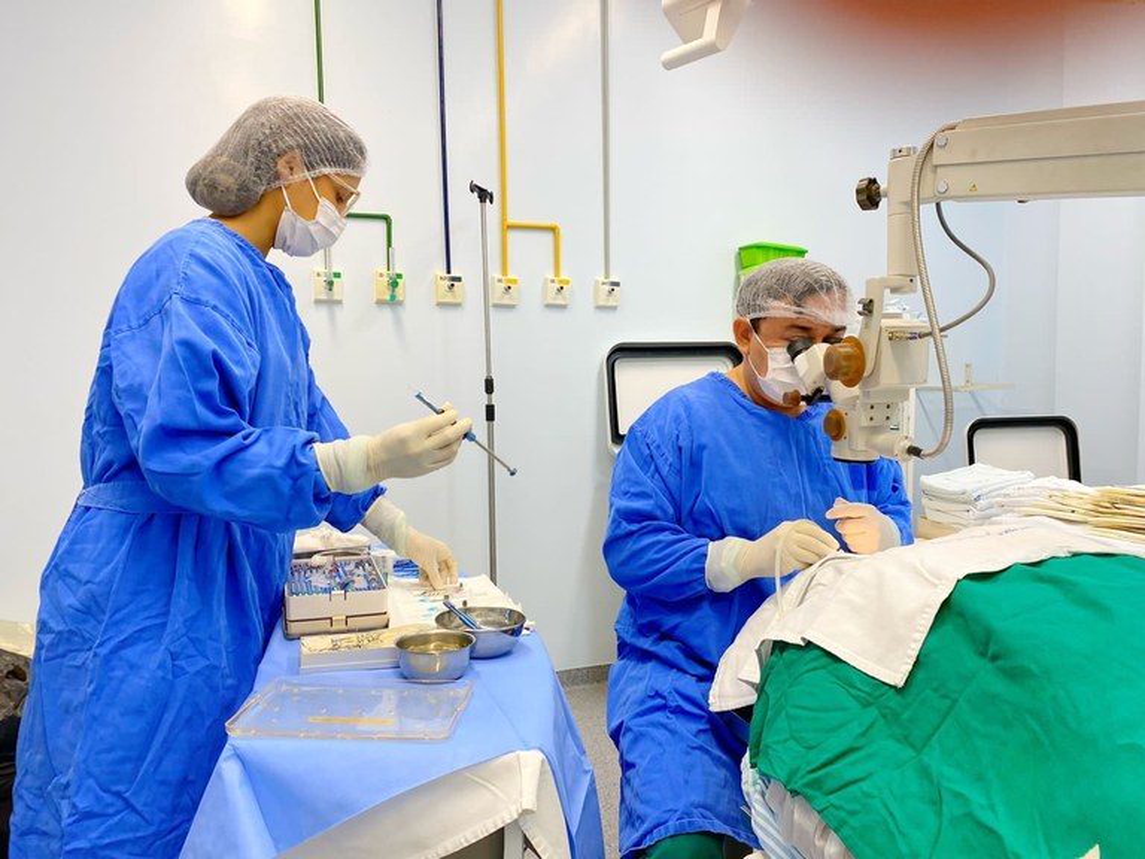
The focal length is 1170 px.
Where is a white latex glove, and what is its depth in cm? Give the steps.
Location: (392, 452)
Opposite edges: (322, 472), (471, 427)
Apparent size = √((471 - 322)² + (472 - 427)²) = 156 px
Actual size ≈ 21.9 cm
Distance from the camera = focal length × actual size / apparent size = 1170 × 21.9 / 156 = 164.2 cm
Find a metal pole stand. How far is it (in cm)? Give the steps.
Location: (488, 367)
Opposite edges: (479, 185), (494, 582)
Apparent size = √((494 - 479)² + (582 - 185)²) = 397 px
Actual size ≈ 104.8 cm
Distance from the camera = focal length × actual size / apparent size = 1170 × 104.8 / 397 = 308.9 cm
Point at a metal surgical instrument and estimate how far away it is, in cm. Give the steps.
Location: (468, 436)
Opposite edges: (415, 394), (515, 473)
Apparent size = √((515 - 415)² + (473 - 394)²) = 127 px
Actual size ≈ 20.0 cm
Distance from the camera = focal length × actual size / apparent size = 1170 × 20.0 / 127 = 184.3 cm
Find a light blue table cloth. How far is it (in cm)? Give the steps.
Location: (382, 770)
Opposite edges: (203, 797), (573, 725)
Apparent size = √((573 - 203)² + (797 - 725)²) = 377 px
Actual size ≈ 45.4 cm
Distance from the camera = focal length × actual size / apparent size = 1170 × 45.4 / 377 = 140.9 cm
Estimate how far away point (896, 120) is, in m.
3.79
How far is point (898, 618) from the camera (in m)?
1.42
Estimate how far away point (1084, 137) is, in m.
1.51
